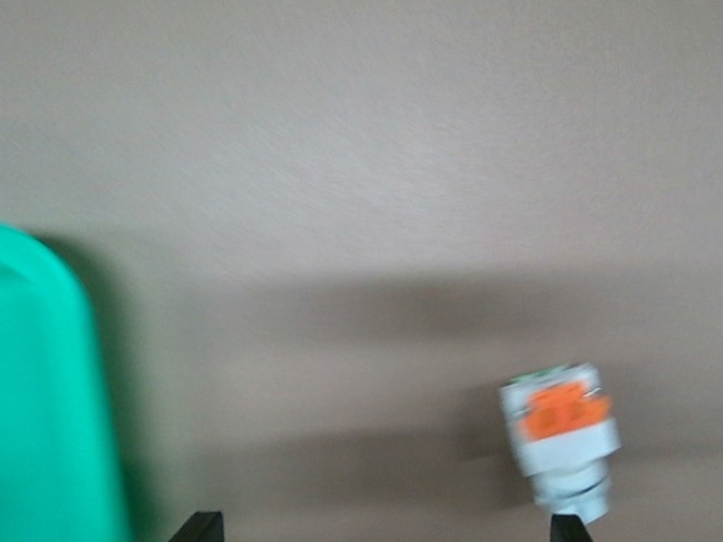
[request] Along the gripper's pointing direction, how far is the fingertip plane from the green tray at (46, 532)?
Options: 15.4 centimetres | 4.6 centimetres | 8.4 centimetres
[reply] 8.4 centimetres
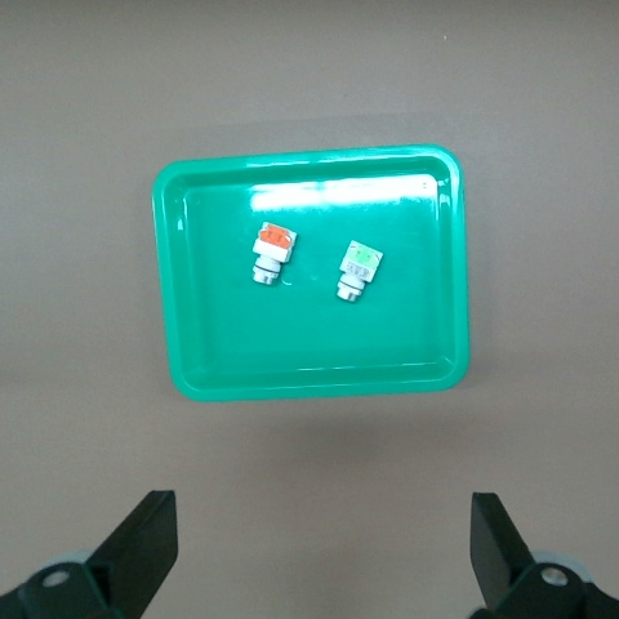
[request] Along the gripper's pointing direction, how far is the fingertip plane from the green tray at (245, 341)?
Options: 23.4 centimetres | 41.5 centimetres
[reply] 41.5 centimetres
